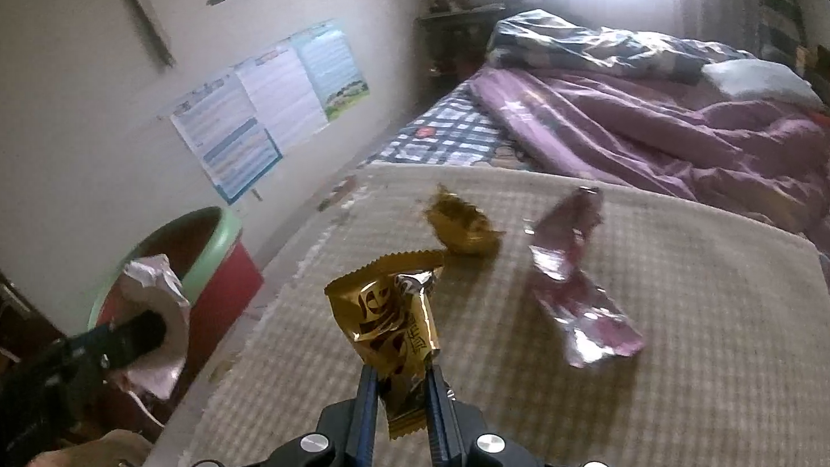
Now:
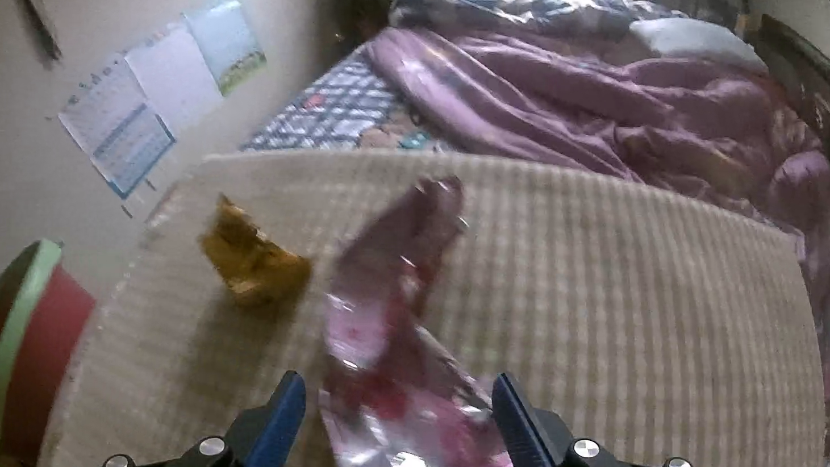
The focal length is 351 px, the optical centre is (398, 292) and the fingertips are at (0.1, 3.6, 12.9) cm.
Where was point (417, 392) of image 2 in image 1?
[582, 304]
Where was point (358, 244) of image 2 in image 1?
[546, 219]
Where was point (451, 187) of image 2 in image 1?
[596, 193]
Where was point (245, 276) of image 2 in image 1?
[468, 235]
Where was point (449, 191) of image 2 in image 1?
[596, 196]
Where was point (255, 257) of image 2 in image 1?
[477, 224]
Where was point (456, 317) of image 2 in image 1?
[596, 272]
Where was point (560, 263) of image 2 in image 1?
[655, 249]
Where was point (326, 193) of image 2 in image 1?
[501, 196]
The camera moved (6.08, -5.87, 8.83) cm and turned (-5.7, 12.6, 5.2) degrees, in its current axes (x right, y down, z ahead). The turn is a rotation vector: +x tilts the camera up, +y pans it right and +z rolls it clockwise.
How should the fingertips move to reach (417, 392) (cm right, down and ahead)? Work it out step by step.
In image 1: (582, 304)
Lens distortion: noticeable, but triangulation still works here
Without the rotation = (582, 304) rotated by (5.7, -12.6, -5.2) degrees = (492, 257)
Parallax in y = 257 - 392 = -135 px
Pixels from centre = 257 - 292 = -35 px
Depth = (focal length * move down - pixels from centre * move ahead) / parallax = (351 * (-5.87) - (-35) * 8.83) / (-135) = (-2060.37 - (-309.05)) / (-135) = -1751.32 / (-135) = 13.0 cm
Right of the camera = (x - centre x) * depth / focal length = (417 - 398) * 13.0 / 351 = 0.7 cm
Down from the camera = (y - centre y) * depth / focal length = (392 - 292) * 13.0 / 351 = 3.7 cm
Offset = (right, down, depth) - fingertips = (0.7, 3.7, 13.0) - (0.1, 3.6, 12.9) = (0.6, 0.1, 0.1) cm
Would closing now pinch that exact spot? yes
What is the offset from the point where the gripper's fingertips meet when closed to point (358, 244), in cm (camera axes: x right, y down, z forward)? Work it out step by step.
In image 1: (546, 219)
Lens distortion: too large to triangulate
Estimated depth: about 13.7 cm
Right of the camera = (x - centre x) * depth / focal length = (358 - 398) * 13.7 / 351 = -1.6 cm
Down from the camera = (y - centre y) * depth / focal length = (244 - 292) * 13.7 / 351 = -1.9 cm
Offset = (right, down, depth) - fingertips = (-1.6, -1.9, 13.7) - (0.1, 3.6, 12.9) = (-1.7, -5.5, 0.8) cm
Would closing now pinch that exact spot? no
